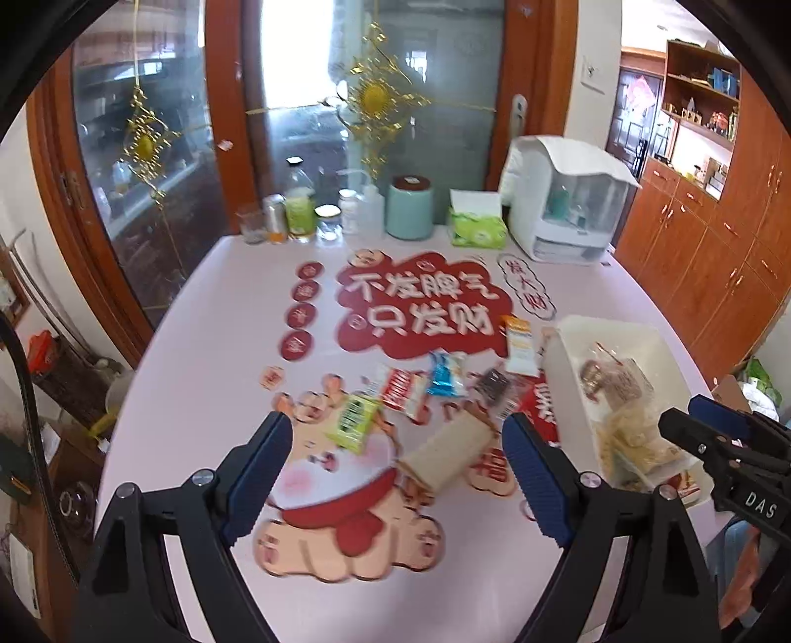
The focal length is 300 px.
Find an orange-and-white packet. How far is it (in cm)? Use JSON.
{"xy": [520, 362], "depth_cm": 41.4}
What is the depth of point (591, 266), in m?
0.662
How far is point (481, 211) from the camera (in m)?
0.651
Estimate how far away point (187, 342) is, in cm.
44.7
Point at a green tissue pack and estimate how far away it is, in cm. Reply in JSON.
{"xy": [476, 224], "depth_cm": 63.7}
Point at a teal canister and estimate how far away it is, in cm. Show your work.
Location: (410, 199)
Opposite edges: (387, 206), (433, 209)
Apparent size = sqrt((433 - 387)^2 + (209 - 206)^2) = 46 px
True size ≈ 10.2 cm
Distance from the camera = focal length * true size / apparent size = 300 * 10.2 / 46 = 66.5 cm
